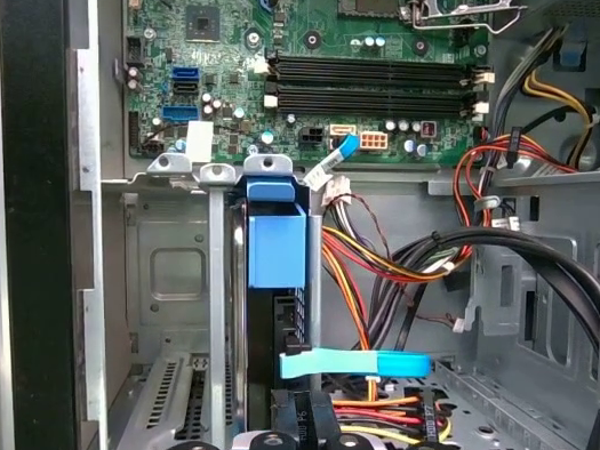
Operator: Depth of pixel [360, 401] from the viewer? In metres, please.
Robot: 0.260 metres.
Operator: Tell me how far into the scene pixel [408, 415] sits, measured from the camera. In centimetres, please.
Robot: 25.9 centimetres.
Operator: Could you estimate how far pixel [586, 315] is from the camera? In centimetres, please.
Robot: 21.6 centimetres.
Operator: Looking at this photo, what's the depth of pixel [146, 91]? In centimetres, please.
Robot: 28.7 centimetres.
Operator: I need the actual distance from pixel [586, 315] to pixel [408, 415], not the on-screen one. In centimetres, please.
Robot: 10.7 centimetres.
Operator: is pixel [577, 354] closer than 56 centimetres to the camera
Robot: Yes.
